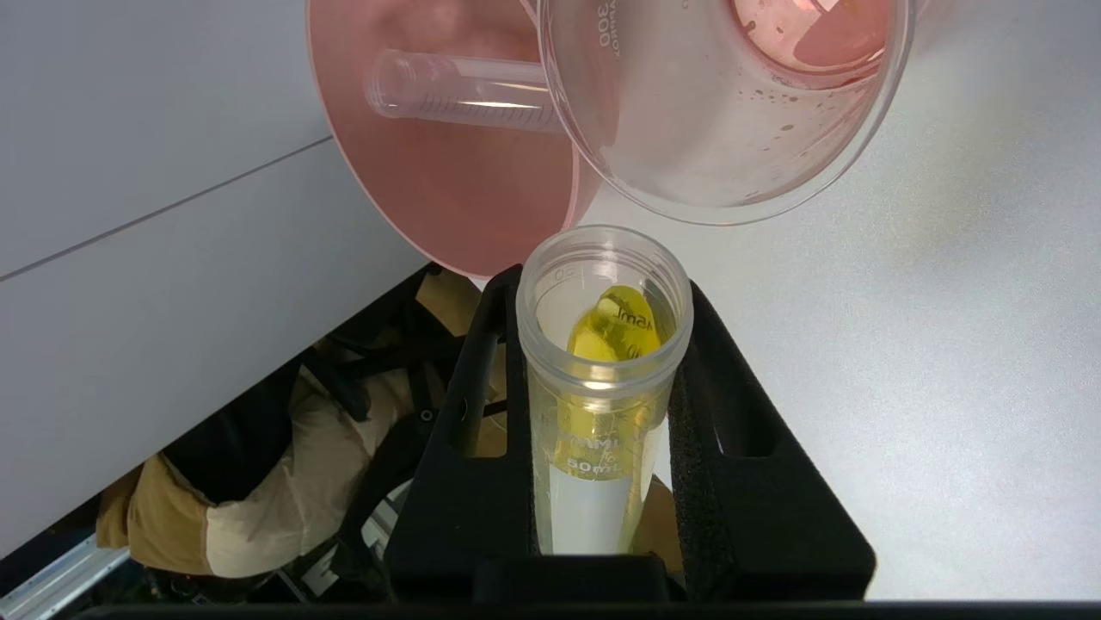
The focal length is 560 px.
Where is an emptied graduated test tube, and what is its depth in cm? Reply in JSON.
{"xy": [452, 89], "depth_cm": 25.5}
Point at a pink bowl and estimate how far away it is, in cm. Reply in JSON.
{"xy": [476, 188], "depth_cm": 29.4}
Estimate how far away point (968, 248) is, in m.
0.20
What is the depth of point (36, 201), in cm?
27.9
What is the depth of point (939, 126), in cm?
18.7
